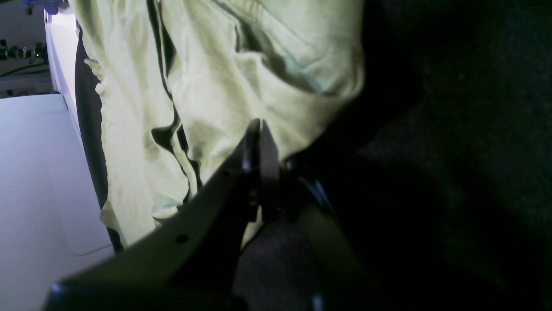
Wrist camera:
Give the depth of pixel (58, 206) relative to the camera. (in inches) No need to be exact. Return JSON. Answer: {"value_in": 26}
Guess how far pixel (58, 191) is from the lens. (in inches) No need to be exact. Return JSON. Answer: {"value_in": 26}
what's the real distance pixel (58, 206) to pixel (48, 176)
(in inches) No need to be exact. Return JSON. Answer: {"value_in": 4}
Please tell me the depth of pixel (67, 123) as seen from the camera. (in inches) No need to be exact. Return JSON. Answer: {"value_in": 29}
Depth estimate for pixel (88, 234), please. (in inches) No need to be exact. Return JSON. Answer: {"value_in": 26}
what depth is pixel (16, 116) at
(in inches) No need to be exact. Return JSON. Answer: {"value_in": 27}
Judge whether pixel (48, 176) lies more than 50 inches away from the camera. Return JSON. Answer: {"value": false}
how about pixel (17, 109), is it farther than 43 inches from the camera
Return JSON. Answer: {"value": false}
